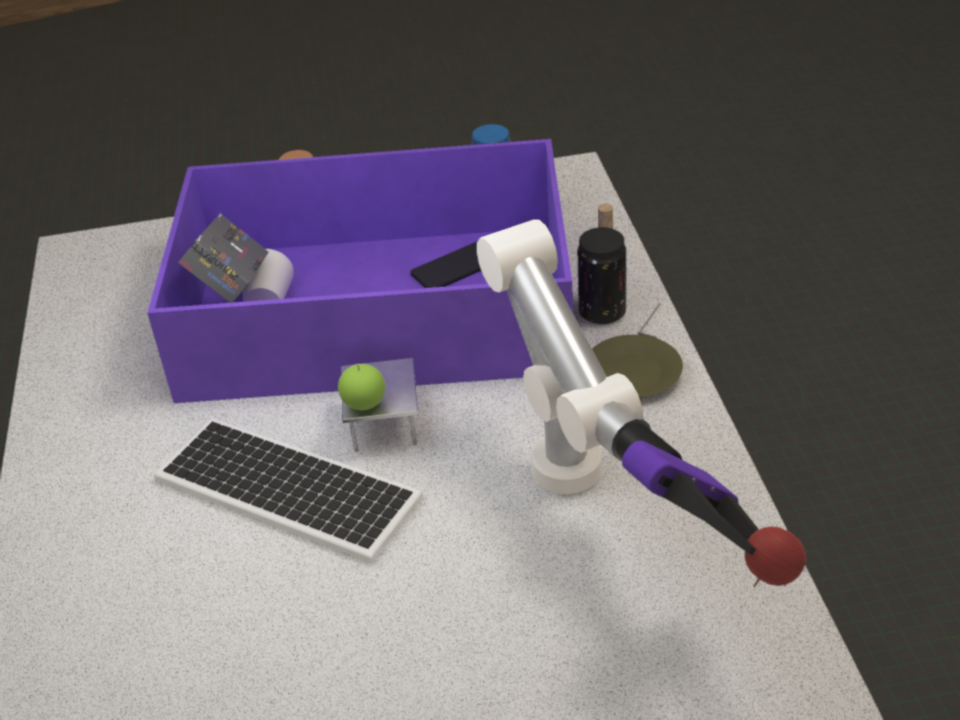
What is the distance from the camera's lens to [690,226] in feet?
11.426

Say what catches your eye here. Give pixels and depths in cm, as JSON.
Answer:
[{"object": "jar", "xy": [601, 275], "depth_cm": 192.2}, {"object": "phone", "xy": [448, 268], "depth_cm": 211.5}]

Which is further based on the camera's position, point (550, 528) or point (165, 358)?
point (165, 358)

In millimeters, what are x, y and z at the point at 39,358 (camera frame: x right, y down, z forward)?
(-695, -2, 2021)

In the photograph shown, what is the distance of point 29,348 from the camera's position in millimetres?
2043

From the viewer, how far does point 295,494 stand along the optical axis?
1722 millimetres

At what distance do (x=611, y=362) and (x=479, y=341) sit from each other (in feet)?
0.676

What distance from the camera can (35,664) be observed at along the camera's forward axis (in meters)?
1.550

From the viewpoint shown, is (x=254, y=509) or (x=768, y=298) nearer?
(x=254, y=509)

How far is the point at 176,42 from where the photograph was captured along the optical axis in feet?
15.151

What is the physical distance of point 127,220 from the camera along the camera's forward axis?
370.4cm

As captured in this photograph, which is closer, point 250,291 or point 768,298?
point 250,291

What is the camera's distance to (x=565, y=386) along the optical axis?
154.6 cm

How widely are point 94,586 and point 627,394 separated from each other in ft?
2.375

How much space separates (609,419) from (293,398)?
596mm

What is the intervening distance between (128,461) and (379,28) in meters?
3.078

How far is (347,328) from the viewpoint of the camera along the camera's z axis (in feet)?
6.017

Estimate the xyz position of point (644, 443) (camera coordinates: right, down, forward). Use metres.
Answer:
(0.178, 0.090, 1.386)
